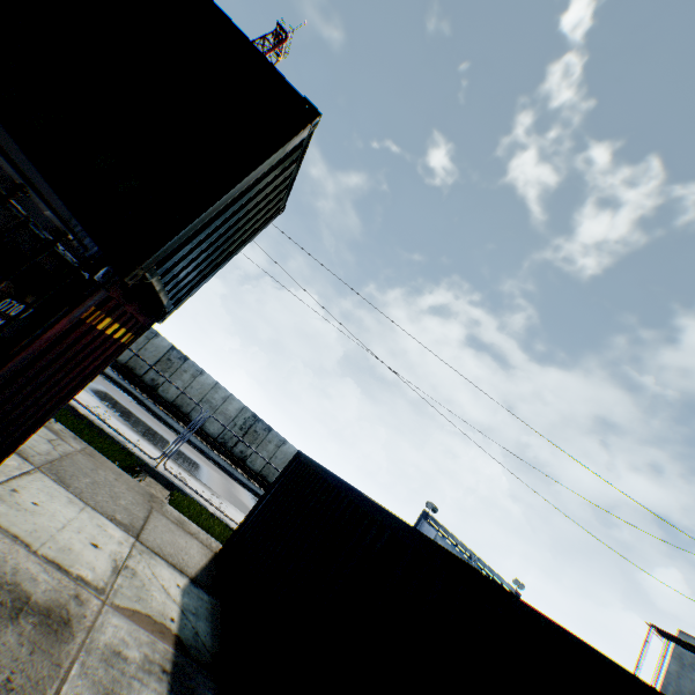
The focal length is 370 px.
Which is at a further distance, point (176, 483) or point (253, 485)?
point (253, 485)

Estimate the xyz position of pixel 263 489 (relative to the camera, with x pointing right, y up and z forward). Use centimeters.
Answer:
(-564, -946, 2505)

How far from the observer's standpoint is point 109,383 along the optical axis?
19.3 m

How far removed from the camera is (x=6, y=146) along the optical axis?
5.71 feet

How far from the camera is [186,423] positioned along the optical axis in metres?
23.9

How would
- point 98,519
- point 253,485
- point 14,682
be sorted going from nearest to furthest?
point 14,682, point 98,519, point 253,485

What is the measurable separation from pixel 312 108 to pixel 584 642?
5.55 metres

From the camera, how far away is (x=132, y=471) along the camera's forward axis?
995 cm

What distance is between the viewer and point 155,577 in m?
6.06

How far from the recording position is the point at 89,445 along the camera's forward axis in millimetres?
8973

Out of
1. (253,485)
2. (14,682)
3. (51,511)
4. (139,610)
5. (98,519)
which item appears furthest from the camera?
(253,485)

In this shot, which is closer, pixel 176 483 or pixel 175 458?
pixel 176 483

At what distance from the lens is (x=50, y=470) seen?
659 cm

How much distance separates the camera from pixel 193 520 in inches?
391

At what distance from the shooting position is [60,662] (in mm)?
3586

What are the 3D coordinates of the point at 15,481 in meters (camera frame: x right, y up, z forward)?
(-4.90, -1.97, 5.54)

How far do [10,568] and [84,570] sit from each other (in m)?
1.03

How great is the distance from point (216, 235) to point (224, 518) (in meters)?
10.3

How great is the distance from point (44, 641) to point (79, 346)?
9.47ft

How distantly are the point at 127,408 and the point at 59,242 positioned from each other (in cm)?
1713

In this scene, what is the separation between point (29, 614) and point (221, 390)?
71.3 feet

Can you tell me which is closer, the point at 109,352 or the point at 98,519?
the point at 109,352

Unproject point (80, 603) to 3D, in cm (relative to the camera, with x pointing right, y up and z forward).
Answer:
(-312, -297, 441)
